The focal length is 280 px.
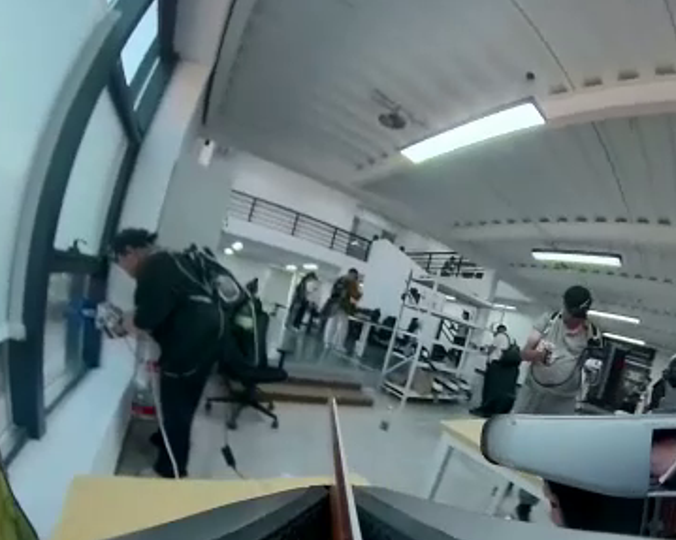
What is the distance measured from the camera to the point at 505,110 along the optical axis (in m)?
1.556

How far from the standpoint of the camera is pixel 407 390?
3.604 metres

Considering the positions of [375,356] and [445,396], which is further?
[375,356]

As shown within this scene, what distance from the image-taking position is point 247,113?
2.913 meters

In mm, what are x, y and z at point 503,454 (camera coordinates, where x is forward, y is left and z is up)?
(100, -77, -78)

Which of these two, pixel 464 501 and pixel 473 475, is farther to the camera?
pixel 473 475

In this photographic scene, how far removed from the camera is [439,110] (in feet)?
7.335

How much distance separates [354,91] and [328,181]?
1.418 metres

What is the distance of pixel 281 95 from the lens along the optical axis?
8.322 feet

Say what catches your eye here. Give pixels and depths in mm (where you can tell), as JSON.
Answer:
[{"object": "card stand", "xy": [345, 510]}, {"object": "person", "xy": [176, 354], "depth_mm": 1196}]

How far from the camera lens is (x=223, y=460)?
141.9 centimetres

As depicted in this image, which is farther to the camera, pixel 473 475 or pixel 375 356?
pixel 375 356

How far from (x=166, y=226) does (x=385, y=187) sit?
2.844 meters

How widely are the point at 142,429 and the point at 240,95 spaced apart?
296.0 cm

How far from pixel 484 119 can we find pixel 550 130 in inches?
30.29

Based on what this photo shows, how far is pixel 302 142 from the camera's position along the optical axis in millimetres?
3290

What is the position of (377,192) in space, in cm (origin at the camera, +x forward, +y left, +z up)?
(391.2, -52.4, 104.6)

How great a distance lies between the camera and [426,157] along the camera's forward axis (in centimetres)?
233.8
